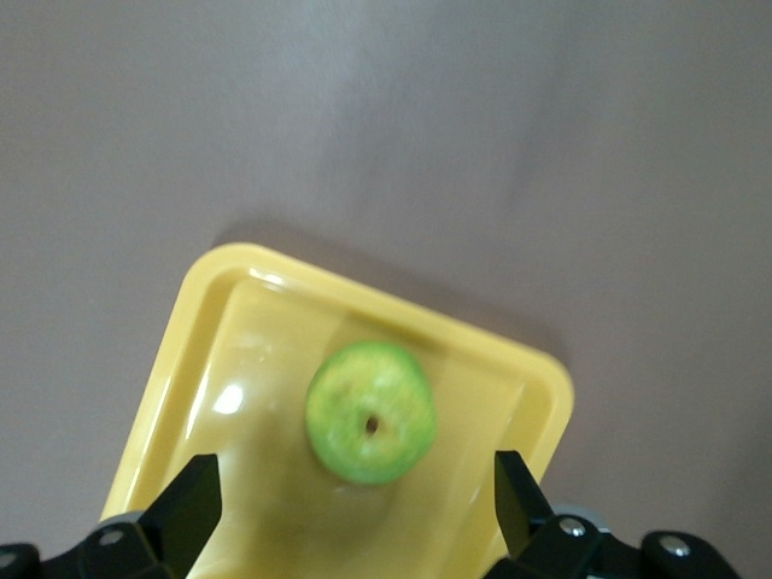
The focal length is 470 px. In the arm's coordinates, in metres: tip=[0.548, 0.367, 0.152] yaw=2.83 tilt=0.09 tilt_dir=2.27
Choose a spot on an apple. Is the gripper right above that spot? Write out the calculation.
Apple: pixel (370, 413)
Spot straight below the gripper: (353, 371)
Gap right in the image ≈ 0.008 m
Gap up in the image ≈ -0.023 m
Image right, in the arm's axes = (cos(yaw), sin(yaw)) = (cos(2.83), sin(2.83)) = (-0.952, 0.307)
Image up, in the arm's axes = (-sin(yaw), cos(yaw)) = (-0.307, -0.952)
Move = gap right × image right + gap up × image up = 0.008 × (-0.952, 0.307) + (-0.023) × (-0.307, -0.952) = (-0.001, 0.024) m
Goal = tip + move = (0.548, 0.367) + (-0.001, 0.024) = (0.547, 0.391) m
Distance to move = √((-0.001)² + 0.024²) = 0.024 m
Lined up (within 0.02 m)? 0.024 ≥ 0.02, so no
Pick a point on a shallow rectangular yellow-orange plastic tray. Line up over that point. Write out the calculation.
Shallow rectangular yellow-orange plastic tray: pixel (258, 316)
Spot straight below the gripper: (353, 371)
Gap right in the image ≈ -0.060 m
Gap up in the image ≈ 0.021 m
Image right, in the arm's axes = (cos(yaw), sin(yaw)) = (cos(2.83), sin(2.83)) = (-0.952, 0.307)
Image up, in the arm's axes = (-sin(yaw), cos(yaw)) = (-0.307, -0.952)
Move = gap right × image right + gap up × image up = -0.060 × (-0.952, 0.307) + 0.021 × (-0.307, -0.952) = (0.051, -0.038) m
Goal = tip + move = (0.548, 0.367) + (0.051, -0.038) = (0.599, 0.329) m
Distance to move = √(0.051² + (-0.038)²) = 0.064 m
Lined up before the move (within 0.02 m)? 0.064 ≥ 0.02, so no
